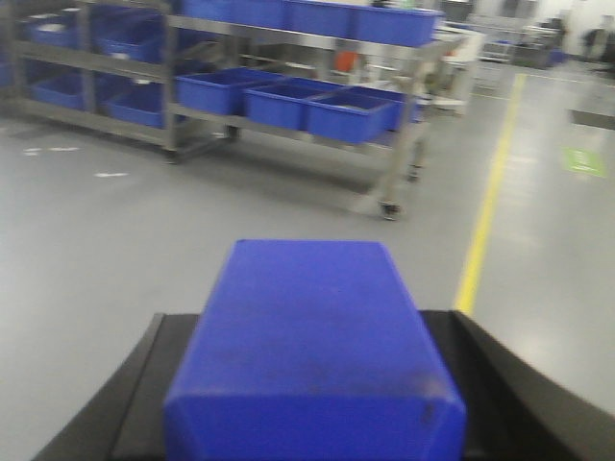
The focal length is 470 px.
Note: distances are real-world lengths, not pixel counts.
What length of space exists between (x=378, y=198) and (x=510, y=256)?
2.515ft

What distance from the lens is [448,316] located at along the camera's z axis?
11.2 cm

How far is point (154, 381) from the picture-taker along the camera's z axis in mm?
89

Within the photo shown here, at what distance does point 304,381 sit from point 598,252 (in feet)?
8.463

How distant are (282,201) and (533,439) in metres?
2.464

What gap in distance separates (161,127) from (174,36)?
54.2 centimetres

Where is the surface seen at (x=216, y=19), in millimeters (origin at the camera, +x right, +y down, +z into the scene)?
(-448, -969, 2407)

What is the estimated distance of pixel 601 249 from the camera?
227.7 centimetres

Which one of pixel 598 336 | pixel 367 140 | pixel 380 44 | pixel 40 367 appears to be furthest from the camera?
pixel 367 140

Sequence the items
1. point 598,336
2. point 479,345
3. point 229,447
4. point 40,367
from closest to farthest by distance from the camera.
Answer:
point 229,447 → point 479,345 → point 40,367 → point 598,336

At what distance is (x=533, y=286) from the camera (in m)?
1.958

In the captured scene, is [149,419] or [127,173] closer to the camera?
[149,419]

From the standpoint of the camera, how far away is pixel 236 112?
260.5 cm

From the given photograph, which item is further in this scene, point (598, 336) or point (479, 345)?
point (598, 336)

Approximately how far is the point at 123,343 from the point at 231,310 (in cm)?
155.7

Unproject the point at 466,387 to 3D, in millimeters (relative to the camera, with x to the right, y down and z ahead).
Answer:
(31, 34, 93)

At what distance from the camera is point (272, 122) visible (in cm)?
241.4

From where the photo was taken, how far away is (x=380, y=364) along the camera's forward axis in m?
0.079

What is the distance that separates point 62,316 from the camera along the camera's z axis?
5.237ft

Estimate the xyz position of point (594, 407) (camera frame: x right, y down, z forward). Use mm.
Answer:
(47, 32, 78)

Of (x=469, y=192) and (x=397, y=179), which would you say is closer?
(x=397, y=179)

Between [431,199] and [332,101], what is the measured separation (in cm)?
77.9

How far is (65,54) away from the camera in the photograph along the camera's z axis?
2822 mm
